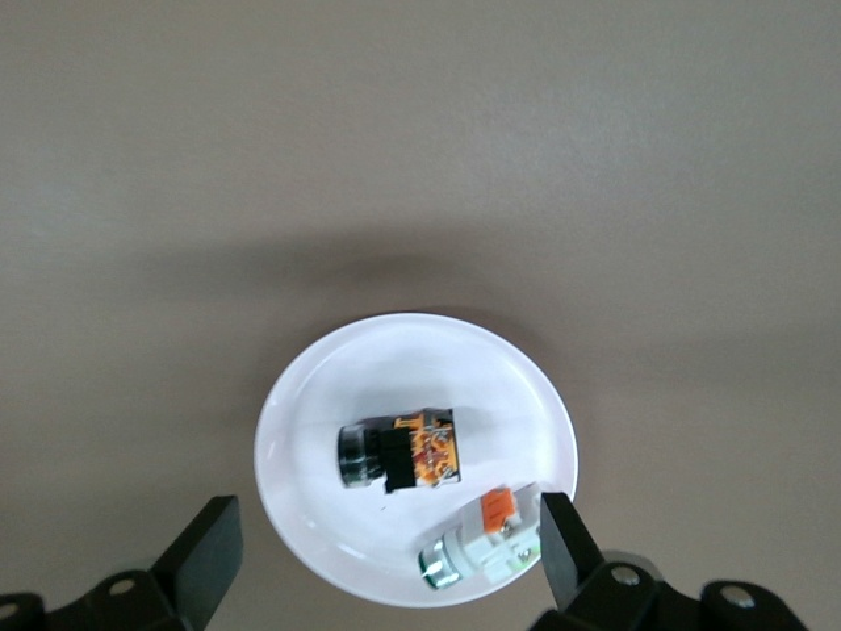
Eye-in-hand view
State the distance between the gripper fingertips and the small white plate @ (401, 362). No need to be exact. Spell it out.

Thirteen centimetres

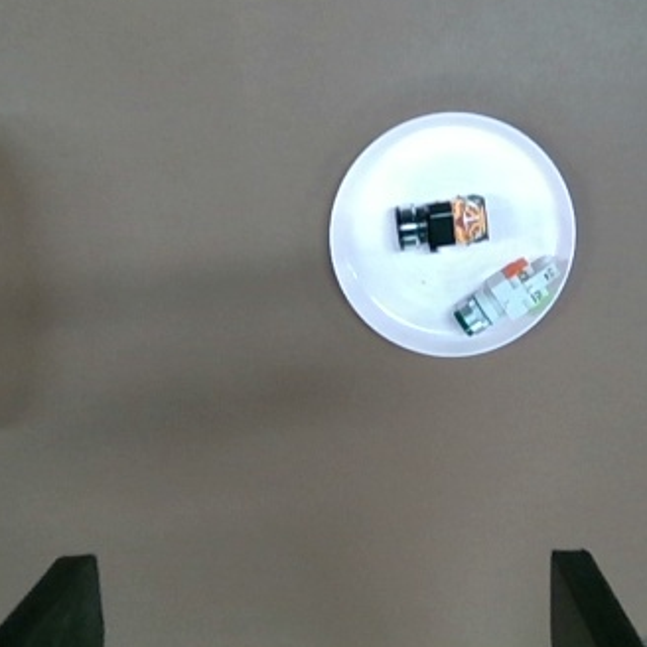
State the distance between the gripper fingertips and the small white plate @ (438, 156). No need to be exact. Spell it out.

Forty-five centimetres

